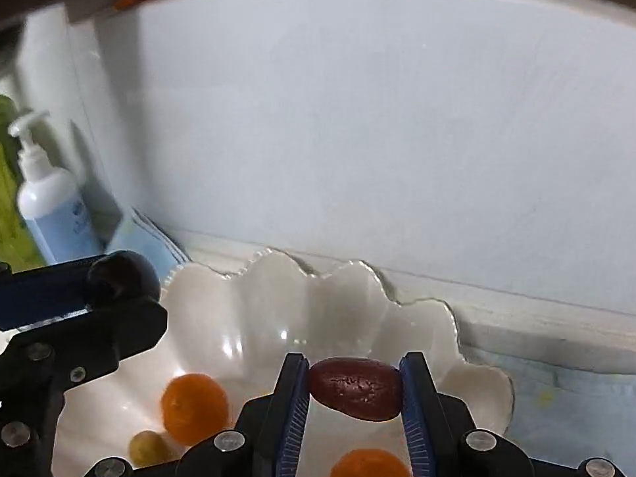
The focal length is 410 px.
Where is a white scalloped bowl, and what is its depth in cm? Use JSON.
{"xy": [233, 329], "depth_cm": 27.7}
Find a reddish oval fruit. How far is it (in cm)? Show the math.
Location: (364, 388)
Opposite edges: (355, 358), (355, 417)
Span in the image = 417 − 358 = 59 px
True span ≈ 1.7 cm
Distance from the camera = focal length × true span / span in the image = 410 × 1.7 / 59 = 11.8 cm
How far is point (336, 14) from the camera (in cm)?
17.9
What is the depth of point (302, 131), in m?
0.231
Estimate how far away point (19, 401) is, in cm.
6.2
